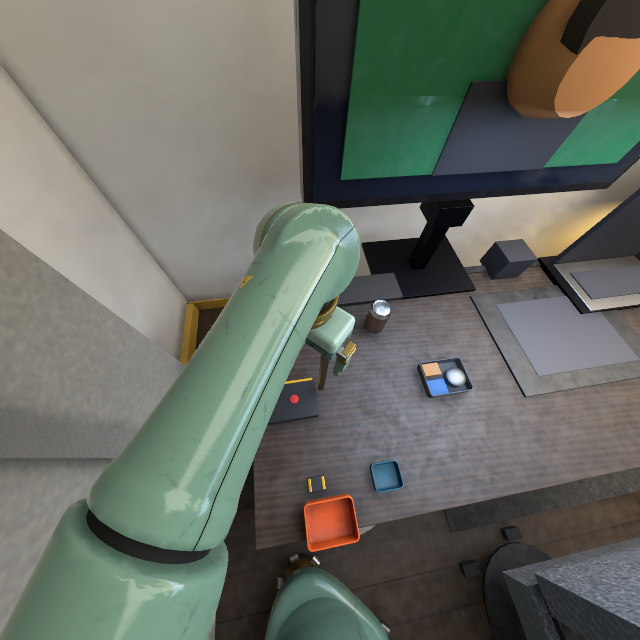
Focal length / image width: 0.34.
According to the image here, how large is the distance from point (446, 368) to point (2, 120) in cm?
139.9

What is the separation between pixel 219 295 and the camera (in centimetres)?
166.3

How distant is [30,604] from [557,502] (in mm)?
1882

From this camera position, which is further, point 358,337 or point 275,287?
point 358,337

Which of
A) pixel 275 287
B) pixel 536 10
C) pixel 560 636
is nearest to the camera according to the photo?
pixel 275 287

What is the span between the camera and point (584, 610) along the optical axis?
1.756 ft

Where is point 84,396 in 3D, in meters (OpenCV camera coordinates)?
(-0.484, 0.157, 0.507)

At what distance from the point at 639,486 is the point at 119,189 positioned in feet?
9.213

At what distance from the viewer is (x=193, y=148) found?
90.0cm

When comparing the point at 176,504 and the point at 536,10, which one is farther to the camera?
the point at 536,10

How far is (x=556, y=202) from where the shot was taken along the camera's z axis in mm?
1413

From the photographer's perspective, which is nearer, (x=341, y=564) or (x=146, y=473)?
(x=146, y=473)

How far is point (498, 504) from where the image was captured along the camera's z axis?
1205 millimetres

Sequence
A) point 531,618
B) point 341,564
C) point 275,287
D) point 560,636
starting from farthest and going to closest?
point 341,564, point 531,618, point 560,636, point 275,287

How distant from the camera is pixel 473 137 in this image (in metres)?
0.497

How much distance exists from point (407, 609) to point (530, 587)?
0.656 metres

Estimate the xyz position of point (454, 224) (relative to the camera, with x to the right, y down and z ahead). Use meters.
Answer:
(0.401, -0.284, 0.734)

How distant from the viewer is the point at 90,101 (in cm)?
75.1

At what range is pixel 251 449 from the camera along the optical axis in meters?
0.135

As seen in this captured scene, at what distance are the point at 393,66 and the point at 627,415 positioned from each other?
106.6 cm

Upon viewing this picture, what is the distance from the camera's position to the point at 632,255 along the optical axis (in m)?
0.996

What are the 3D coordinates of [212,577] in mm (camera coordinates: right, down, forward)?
(-47, 112, 108)

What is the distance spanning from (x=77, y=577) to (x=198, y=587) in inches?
1.67
